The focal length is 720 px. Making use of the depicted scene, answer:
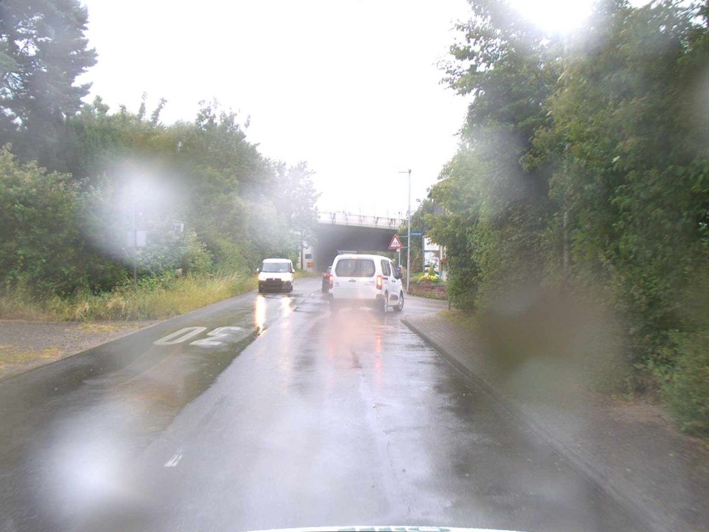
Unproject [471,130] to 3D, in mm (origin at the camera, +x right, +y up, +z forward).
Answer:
(1786, 1978, 10907)

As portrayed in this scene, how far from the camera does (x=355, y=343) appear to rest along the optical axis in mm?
21860

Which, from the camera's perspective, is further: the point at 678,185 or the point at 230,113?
the point at 230,113

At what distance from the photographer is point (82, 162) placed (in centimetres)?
2732

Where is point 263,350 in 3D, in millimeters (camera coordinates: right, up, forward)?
(-1615, -1422, 12733)

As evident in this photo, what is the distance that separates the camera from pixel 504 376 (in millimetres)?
9112

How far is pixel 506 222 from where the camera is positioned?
1329 cm

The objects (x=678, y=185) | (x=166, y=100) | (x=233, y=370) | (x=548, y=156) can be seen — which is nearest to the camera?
(x=678, y=185)

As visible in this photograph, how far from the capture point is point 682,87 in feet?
21.7

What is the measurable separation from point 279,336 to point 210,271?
1908 centimetres

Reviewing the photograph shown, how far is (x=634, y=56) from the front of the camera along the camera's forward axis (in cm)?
676

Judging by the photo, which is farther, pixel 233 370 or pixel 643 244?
pixel 233 370

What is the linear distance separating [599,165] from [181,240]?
839 inches

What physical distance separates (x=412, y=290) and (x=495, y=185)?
25881 mm

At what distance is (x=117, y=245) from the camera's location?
2038cm

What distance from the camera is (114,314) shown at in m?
18.7

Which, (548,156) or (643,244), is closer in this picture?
(643,244)

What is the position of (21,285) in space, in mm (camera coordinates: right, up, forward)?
(-8133, -462, 17501)

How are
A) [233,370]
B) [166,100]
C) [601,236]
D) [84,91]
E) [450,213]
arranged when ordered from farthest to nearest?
[166,100], [84,91], [450,213], [233,370], [601,236]

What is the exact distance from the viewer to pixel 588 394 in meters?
7.66

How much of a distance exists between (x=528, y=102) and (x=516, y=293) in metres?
3.21

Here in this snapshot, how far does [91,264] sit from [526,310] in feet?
40.5

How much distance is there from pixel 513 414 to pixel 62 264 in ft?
47.0
